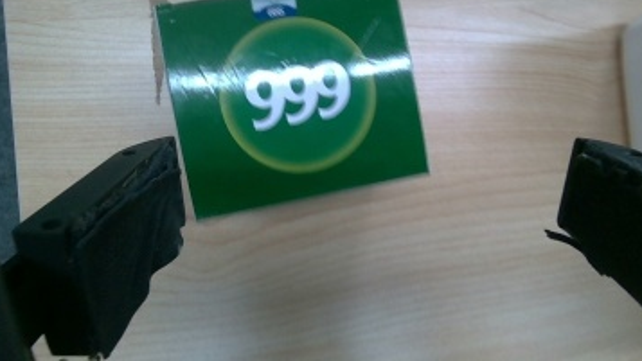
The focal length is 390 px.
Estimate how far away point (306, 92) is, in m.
0.14
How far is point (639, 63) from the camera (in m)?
0.22
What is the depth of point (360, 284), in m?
0.21
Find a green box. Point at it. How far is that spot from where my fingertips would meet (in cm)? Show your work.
Where the fingertips would meet: at (364, 171), depth ≈ 11.4 cm
Green box: at (286, 58), depth ≈ 13.5 cm
Ahead = object depth − fingertip depth = 13.5 − 11.4 = 2.1 cm
Right of the fingertips ≈ -2.5 cm
Down from the fingertips ≈ -3.8 cm
Distance = √(ahead² + right² + down²) = √(2.1² + (-2.5)² + (-3.8)²) = 5.0 cm
